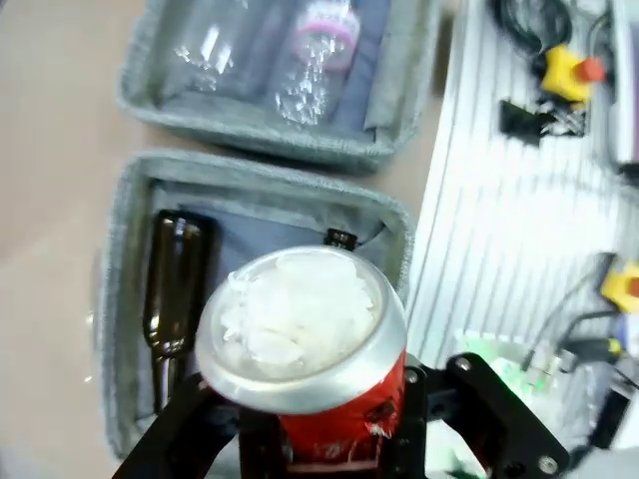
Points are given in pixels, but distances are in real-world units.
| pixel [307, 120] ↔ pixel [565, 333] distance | 541mm |
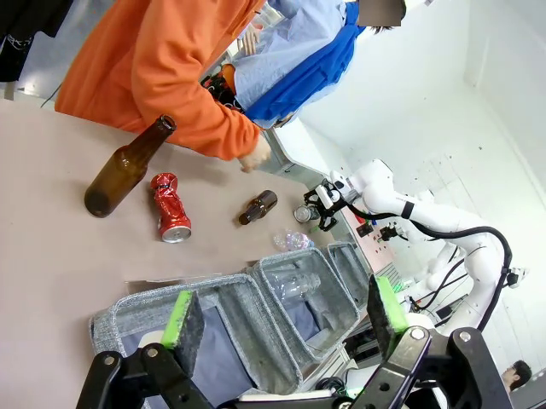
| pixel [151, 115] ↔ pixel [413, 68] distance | 2813mm |
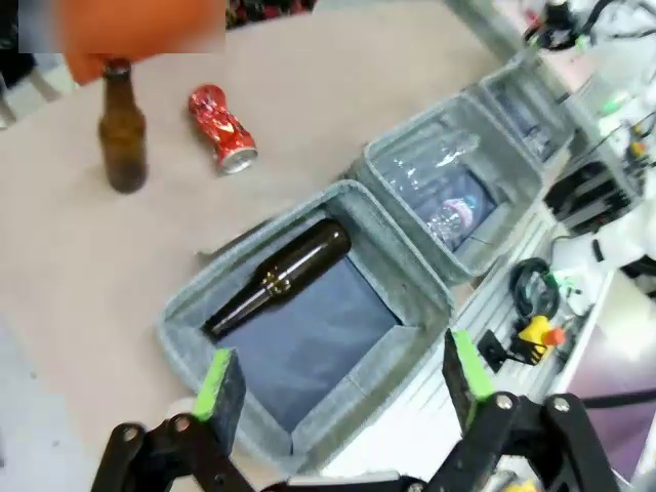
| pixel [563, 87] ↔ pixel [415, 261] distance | 1627mm |
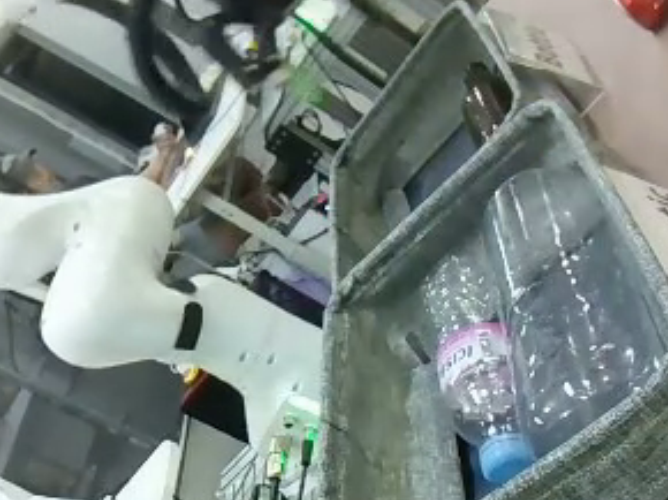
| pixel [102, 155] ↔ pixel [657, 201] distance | 4899mm |
